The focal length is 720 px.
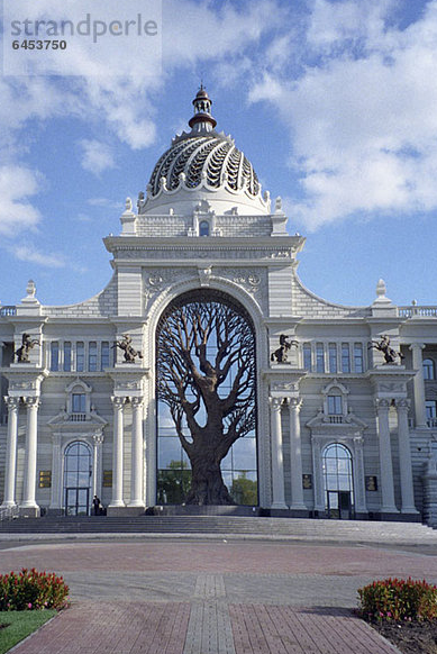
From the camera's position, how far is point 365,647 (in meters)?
11.6

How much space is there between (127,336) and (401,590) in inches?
1558

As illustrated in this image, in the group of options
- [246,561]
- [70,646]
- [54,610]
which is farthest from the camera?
[246,561]

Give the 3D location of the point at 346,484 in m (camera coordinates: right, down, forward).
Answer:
(9.03, 11.12, 51.04)

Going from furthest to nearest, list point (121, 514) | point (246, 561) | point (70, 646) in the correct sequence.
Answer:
point (121, 514)
point (246, 561)
point (70, 646)

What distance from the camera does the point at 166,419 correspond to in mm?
53630

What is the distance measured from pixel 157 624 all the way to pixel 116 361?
39359 millimetres

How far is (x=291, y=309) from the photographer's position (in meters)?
53.6

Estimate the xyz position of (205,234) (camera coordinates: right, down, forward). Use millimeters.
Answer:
(-1033, -7102, 55521)

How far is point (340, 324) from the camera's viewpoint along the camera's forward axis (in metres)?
53.6

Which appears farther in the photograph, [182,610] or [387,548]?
[387,548]

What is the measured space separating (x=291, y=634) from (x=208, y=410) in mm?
40873

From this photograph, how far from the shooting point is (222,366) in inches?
2150

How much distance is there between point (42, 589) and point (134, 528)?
2751 centimetres

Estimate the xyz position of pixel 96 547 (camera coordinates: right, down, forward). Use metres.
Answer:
(-5.13, 9.25, 30.32)

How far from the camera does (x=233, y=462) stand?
174 feet

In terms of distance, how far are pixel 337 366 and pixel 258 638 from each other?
41889mm

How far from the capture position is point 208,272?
53.8 metres

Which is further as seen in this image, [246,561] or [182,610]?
[246,561]

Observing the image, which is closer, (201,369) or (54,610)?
(54,610)

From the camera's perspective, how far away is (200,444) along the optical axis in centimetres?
5269

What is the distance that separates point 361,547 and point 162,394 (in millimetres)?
24041

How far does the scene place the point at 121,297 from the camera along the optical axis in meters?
53.4
